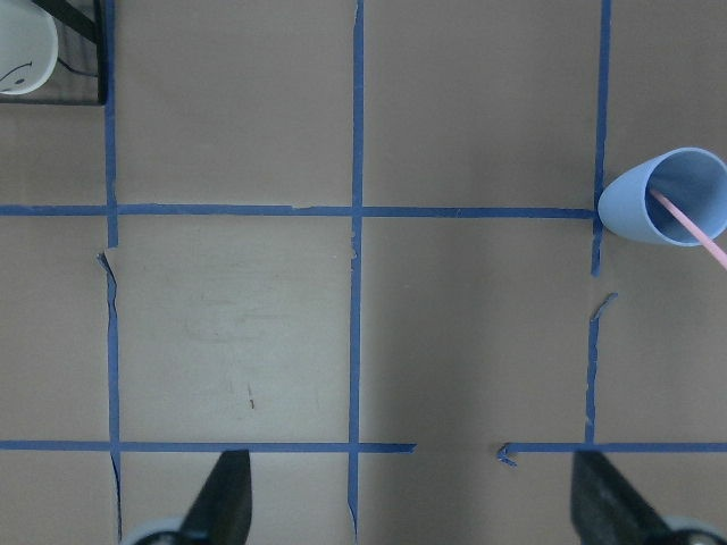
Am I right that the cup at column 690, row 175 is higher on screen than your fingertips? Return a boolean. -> True
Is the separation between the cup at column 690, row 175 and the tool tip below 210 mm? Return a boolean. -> False
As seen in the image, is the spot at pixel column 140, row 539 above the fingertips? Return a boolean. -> False
